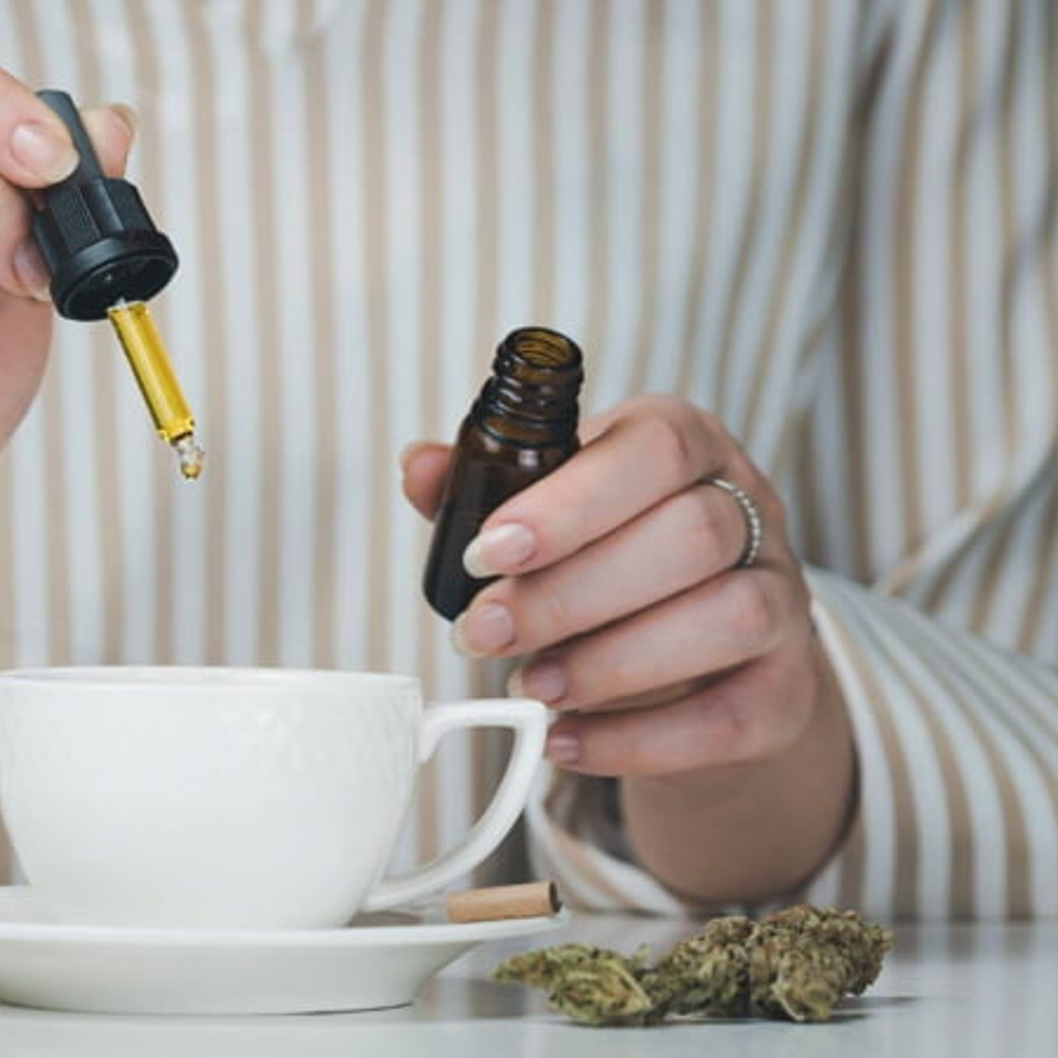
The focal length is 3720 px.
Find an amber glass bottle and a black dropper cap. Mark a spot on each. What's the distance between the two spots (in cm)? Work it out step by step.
Amber glass bottle: pixel (504, 452), depth ≈ 81.8 cm
Black dropper cap: pixel (97, 233), depth ≈ 75.9 cm
Offset across the image ≈ 9.8 cm
Depth offset = 81.8 - 75.9 = 5.9 cm
Straight-line distance = √(offset across the image² + depth offset²) = √(9.8² + 5.9²) = 11.4 cm
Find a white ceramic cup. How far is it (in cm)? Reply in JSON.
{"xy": [229, 791], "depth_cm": 71.5}
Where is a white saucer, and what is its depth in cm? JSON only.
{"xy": [184, 958], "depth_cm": 69.9}
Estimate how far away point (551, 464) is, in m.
0.824
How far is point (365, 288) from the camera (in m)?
1.145
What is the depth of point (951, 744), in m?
1.038
